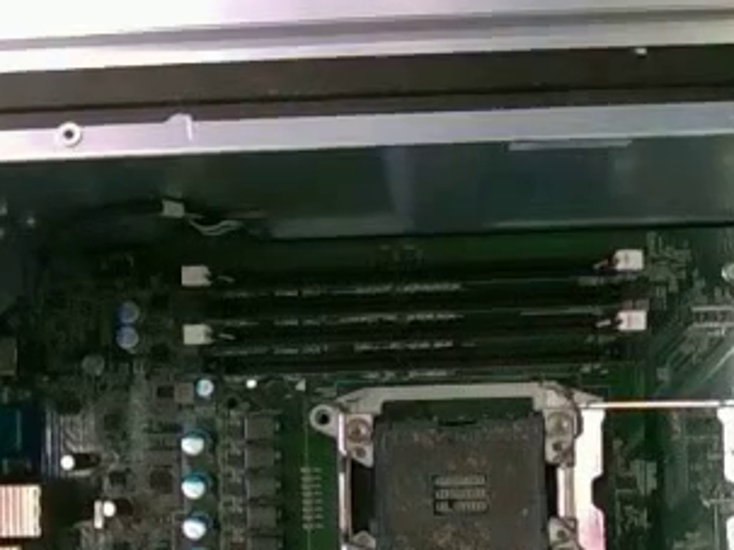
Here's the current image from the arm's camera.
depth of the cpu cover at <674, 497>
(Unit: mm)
The depth is 325 millimeters.

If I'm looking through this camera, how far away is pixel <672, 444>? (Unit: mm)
Estimated at 328 millimeters.

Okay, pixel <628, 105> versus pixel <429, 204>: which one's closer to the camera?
That would be pixel <628, 105>.

